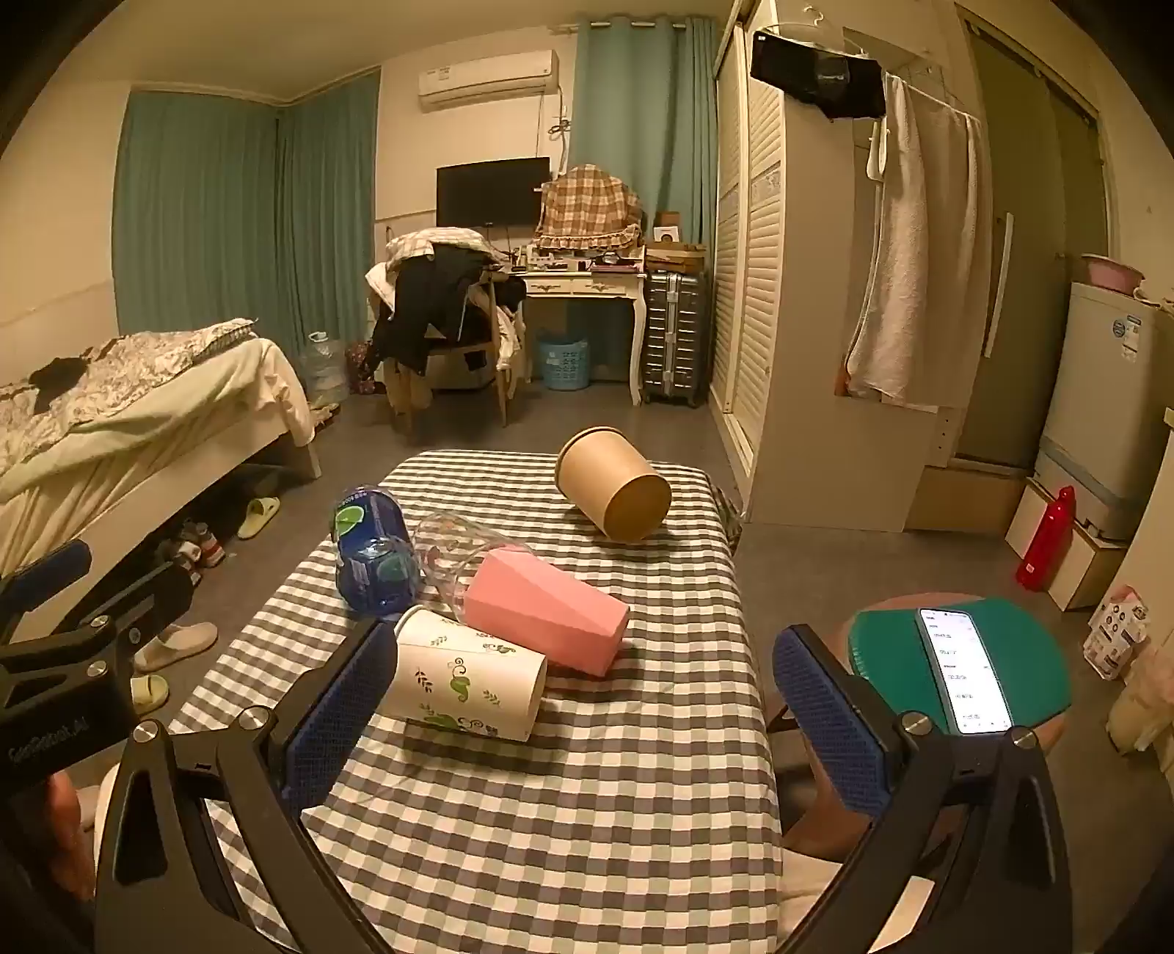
Question: If your gaze crosses the photo side to side and lands on the blue printed cup seen at (375, 547) later than the brown paper cup seen at (613, 489), which edge is it heading toward, left or right?
A: left B: right
Answer: A

Question: After img = np.flipud(img), which side of the blue printed cup seen at (375, 547) is the brown paper cup seen at (613, 489) on, right or left?
A: left B: right
Answer: B

